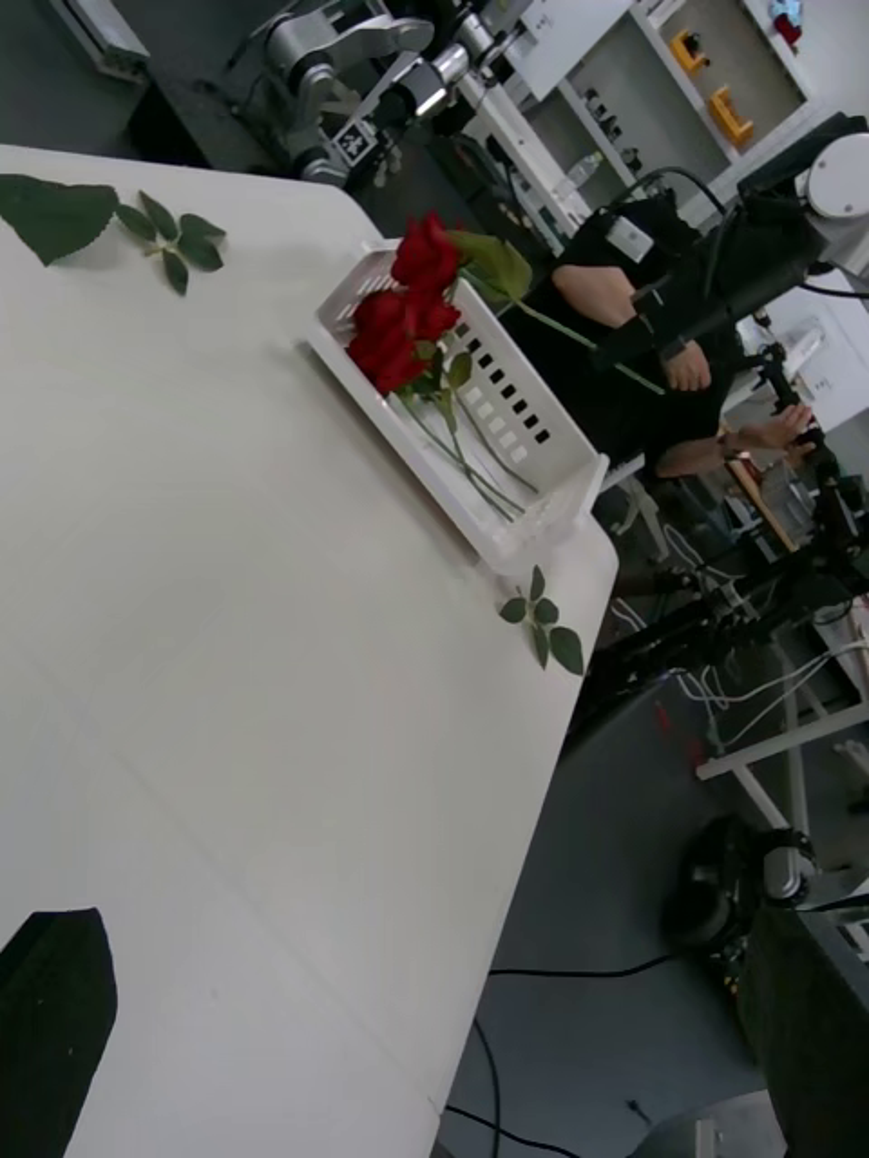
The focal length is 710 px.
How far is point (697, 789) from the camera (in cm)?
272.5
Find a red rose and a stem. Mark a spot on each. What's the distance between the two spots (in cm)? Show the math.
Red rose: at (426, 256), depth ≈ 74.2 cm
Stem: at (462, 404), depth ≈ 95.8 cm
Offset across the image ≈ 11.4 cm
Depth offset = 95.8 - 74.2 = 21.6 cm
Total distance = √(offset across the image² + depth offset²) = √(11.4² + 21.6²) = 24.4 cm
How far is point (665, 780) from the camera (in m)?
2.57
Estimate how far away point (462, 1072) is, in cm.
136.0
